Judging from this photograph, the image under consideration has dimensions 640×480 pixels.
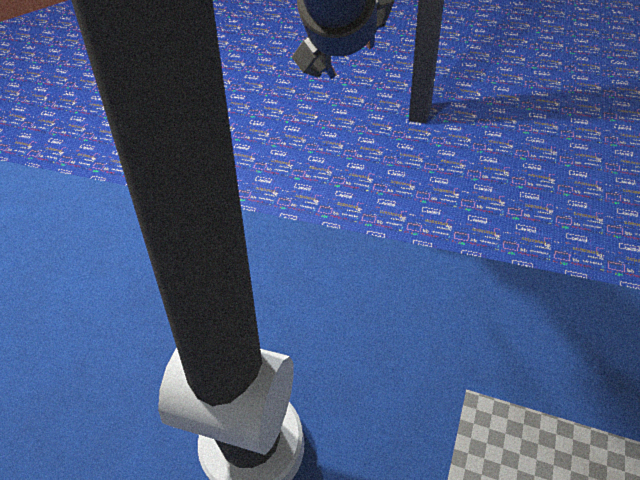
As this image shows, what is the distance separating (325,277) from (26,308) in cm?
43.0

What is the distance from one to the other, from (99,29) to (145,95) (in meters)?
0.035

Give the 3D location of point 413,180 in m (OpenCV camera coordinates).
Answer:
(0.336, -0.214, 1.900)

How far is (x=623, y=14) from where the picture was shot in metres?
2.560

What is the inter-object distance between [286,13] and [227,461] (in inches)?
103.32

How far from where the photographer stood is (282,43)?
2.574m

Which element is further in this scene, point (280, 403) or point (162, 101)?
point (280, 403)

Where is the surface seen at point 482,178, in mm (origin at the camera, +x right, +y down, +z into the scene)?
(579, -219, 1885)

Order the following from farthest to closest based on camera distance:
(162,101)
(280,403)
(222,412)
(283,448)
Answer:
(283,448)
(280,403)
(222,412)
(162,101)

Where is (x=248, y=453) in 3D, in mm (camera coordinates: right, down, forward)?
(-72, 214, 529)

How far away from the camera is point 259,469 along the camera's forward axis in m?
0.559

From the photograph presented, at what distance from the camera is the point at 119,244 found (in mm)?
826

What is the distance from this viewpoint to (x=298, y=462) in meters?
0.578

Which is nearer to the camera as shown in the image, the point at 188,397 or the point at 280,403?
the point at 188,397

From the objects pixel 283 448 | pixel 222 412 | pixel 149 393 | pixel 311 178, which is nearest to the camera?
pixel 222 412

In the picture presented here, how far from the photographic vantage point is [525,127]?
6.738 feet

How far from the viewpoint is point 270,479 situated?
55.2 cm

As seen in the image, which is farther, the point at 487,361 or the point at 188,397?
the point at 487,361

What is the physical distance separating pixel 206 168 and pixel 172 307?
0.401 ft

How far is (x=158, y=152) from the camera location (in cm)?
28.8

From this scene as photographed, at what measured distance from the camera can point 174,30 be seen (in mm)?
251

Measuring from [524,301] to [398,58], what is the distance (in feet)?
6.374

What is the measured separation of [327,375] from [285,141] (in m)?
1.536
